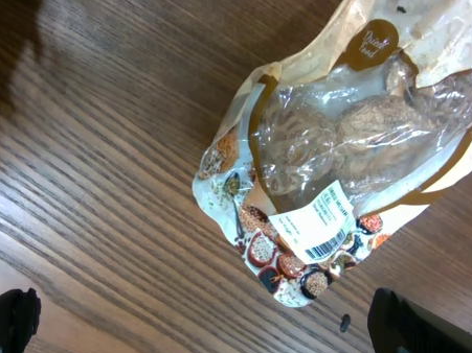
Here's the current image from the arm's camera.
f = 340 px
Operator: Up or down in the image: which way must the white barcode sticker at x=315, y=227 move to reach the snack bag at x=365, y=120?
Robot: up
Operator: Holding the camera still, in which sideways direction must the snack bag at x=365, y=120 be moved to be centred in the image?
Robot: left
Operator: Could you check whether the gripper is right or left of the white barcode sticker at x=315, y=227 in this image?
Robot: left
